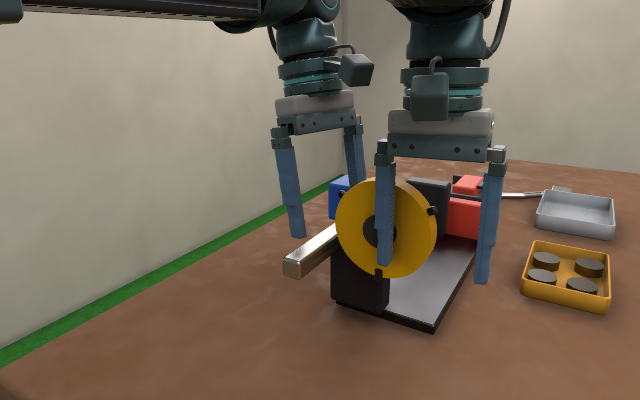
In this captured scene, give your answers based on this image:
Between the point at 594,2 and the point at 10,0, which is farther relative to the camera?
the point at 594,2

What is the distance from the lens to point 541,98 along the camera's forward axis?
9.599ft

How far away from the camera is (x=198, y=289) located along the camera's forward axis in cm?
59.7

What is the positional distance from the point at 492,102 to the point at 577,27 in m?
0.662

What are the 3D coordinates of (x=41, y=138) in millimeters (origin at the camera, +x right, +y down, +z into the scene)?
(-1092, -241, 1694)

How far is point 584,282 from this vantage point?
0.569 meters

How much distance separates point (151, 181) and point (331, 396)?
6.481 feet

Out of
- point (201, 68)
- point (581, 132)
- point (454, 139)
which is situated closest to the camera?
point (454, 139)

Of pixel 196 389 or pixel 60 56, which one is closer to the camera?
pixel 196 389

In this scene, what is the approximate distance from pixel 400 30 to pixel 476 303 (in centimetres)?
309.9

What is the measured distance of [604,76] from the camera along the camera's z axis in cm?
271.0

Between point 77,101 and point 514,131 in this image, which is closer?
point 77,101

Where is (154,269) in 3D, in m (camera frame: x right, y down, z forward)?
(-0.873, 0.367, 2.279)

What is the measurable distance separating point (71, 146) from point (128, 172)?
295mm

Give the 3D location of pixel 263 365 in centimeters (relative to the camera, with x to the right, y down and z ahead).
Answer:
(-5.9, 17.4, 45.4)

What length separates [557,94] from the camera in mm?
2871

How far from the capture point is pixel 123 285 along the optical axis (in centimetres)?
213.0

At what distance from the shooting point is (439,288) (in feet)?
1.858

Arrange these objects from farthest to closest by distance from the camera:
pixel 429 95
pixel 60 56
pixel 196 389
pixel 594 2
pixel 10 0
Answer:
1. pixel 594 2
2. pixel 60 56
3. pixel 196 389
4. pixel 429 95
5. pixel 10 0

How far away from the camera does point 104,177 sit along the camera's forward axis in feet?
6.394

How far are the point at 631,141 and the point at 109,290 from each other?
315.8cm

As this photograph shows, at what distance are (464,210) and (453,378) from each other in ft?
1.060

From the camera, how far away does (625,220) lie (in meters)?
0.810
